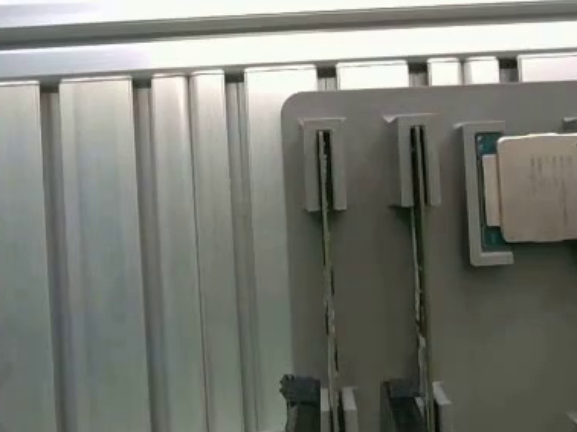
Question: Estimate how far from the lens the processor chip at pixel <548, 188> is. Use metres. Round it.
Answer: 0.23

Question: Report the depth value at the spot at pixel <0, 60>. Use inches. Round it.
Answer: 10

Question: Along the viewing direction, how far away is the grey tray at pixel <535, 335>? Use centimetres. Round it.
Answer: 25

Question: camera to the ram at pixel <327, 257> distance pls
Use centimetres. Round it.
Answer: 24

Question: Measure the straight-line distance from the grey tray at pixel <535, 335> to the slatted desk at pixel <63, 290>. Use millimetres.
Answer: 201

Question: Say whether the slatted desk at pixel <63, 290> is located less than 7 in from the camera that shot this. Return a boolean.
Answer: False

